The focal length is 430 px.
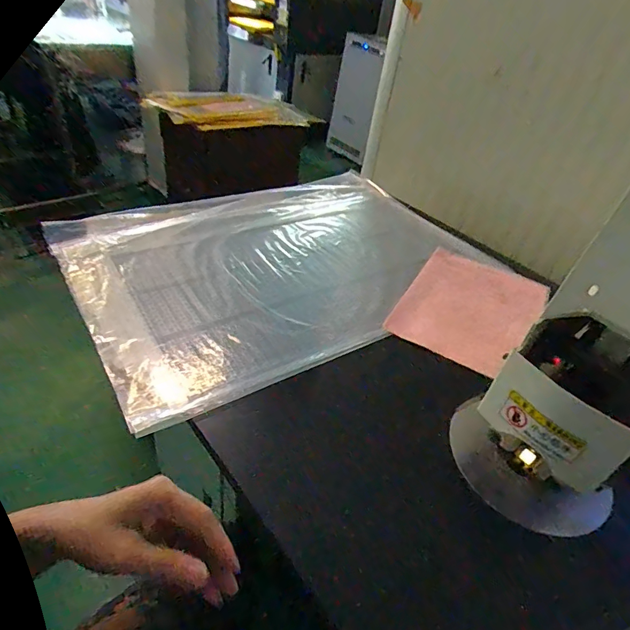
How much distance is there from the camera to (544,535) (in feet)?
1.414

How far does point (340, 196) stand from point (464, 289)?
0.424 m

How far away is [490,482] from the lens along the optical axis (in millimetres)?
471

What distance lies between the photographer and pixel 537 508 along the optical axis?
44.9 centimetres

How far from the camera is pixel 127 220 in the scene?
796mm

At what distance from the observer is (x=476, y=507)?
0.455 metres

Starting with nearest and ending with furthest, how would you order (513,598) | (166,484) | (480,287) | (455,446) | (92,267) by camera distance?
(166,484), (513,598), (455,446), (92,267), (480,287)

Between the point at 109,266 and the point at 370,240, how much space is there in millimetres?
500

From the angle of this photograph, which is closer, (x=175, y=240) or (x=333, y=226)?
(x=175, y=240)

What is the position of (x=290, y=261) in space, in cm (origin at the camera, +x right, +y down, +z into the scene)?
(-4.5, -9.8, 78.4)

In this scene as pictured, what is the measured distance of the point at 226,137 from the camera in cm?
222.6

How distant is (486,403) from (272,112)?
214.0 cm

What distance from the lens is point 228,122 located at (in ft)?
6.742

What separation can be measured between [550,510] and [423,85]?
1.022 metres

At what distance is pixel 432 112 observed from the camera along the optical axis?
1.123 metres

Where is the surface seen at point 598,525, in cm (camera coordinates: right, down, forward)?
(29.1, 21.6, 43.7)

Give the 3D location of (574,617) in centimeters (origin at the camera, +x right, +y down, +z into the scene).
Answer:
(22.7, 26.5, 37.3)

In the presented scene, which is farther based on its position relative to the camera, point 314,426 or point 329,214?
point 329,214

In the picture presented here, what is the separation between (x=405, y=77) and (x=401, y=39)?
0.086m

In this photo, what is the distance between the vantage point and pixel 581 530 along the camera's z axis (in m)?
0.432

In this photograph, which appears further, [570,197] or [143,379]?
[570,197]

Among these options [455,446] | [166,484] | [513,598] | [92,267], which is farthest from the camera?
[92,267]

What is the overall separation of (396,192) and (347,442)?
2.955 feet
